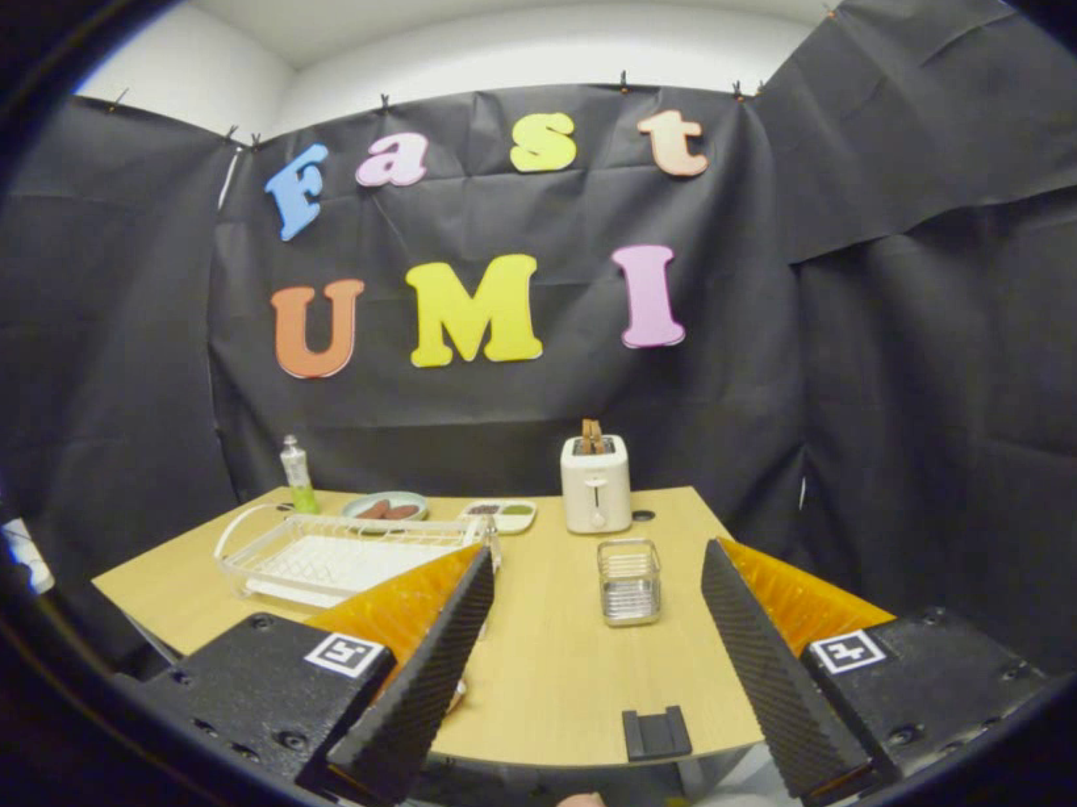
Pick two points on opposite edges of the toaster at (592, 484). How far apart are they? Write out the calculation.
Physical size ≈ 12.0 cm
Edge pixels: (562, 486), (629, 482)
Apparent size = √((629 − 562)² + (486 − 482)²) = 67 px
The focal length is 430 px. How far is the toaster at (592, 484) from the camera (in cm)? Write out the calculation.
Distance = focal length × physical size / apparent size = 430 × 12.0 / 67 = 77.0 cm
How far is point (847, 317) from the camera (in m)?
0.89
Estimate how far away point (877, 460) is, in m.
0.80
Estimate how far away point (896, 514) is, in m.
0.72
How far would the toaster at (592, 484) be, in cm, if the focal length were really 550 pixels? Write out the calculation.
Distance = focal length × physical size / apparent size = 550 × 12.0 / 67 = 98.5 cm
